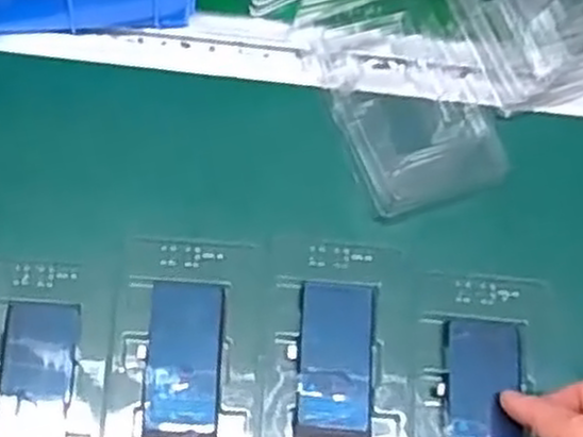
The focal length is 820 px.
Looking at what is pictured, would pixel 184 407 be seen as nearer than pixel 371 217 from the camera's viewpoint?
Yes

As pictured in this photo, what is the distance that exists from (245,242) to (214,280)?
25mm

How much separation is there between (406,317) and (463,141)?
0.103 m

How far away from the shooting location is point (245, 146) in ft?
1.458

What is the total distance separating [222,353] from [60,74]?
183 millimetres

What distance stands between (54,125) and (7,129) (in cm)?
2.5

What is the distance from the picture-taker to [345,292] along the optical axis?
0.423 meters

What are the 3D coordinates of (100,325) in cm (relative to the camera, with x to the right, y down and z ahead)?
(-9.5, 5.4, 40.0)

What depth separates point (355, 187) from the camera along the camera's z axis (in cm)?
44.4

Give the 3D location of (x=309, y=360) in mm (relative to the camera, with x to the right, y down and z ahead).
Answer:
(8, 71, 411)

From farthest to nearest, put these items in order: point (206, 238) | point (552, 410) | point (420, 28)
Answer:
point (420, 28)
point (206, 238)
point (552, 410)

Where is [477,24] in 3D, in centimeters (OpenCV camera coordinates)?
(9.9, -10.5, 47.6)

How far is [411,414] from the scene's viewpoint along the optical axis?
410 millimetres

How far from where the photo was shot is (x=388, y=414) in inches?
15.96

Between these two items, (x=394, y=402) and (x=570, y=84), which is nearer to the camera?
(x=394, y=402)

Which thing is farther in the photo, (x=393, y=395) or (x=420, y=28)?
(x=420, y=28)

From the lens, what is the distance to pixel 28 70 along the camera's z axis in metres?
0.455

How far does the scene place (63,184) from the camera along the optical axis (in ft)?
1.388

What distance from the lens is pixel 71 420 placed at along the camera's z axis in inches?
15.07

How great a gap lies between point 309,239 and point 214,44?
0.141 meters

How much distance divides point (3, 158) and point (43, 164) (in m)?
0.021

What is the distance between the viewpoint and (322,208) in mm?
437

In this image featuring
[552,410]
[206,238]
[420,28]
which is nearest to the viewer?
[552,410]
